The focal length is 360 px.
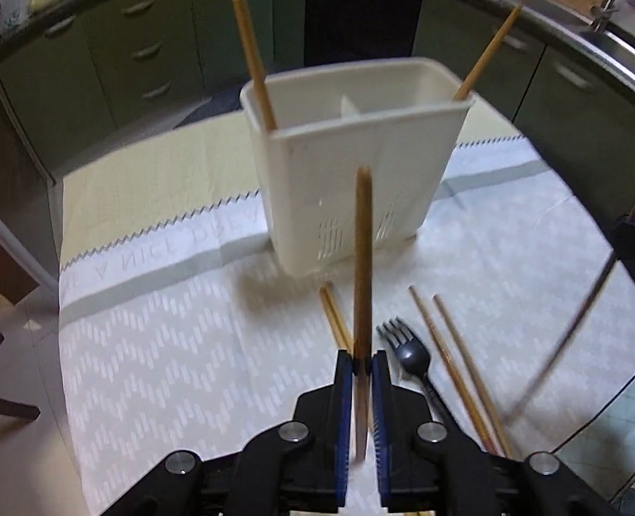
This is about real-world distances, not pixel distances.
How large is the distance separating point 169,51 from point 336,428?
169.5cm

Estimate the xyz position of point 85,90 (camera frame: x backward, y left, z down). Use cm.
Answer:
(-118.4, 101.2, -71.6)

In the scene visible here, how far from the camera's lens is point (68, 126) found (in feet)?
4.103

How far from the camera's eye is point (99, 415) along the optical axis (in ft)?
0.789

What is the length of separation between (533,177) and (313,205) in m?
0.317

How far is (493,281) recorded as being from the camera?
306 mm

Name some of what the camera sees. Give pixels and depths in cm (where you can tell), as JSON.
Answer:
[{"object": "upright wooden chopstick", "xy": [363, 251]}, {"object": "patterned white cloth", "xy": [176, 350], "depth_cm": 27.4}, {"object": "black fork", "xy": [411, 350], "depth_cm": 26.2}, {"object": "sink", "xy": [626, 41], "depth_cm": 68.4}, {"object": "white plastic utensil holder", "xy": [358, 163]}]

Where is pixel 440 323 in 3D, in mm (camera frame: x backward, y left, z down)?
(-285, -102, 54)

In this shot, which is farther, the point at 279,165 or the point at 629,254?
the point at 279,165

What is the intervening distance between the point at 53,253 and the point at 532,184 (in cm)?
144.8

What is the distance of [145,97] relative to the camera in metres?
1.416

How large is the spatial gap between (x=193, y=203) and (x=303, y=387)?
0.710 ft

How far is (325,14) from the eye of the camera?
118.1 centimetres

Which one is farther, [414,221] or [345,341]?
[414,221]

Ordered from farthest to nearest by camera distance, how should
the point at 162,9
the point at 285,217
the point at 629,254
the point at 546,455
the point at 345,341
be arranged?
1. the point at 162,9
2. the point at 345,341
3. the point at 285,217
4. the point at 629,254
5. the point at 546,455

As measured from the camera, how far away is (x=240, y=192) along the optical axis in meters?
0.363

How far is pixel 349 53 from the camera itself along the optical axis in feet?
3.964

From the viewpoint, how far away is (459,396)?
0.822ft
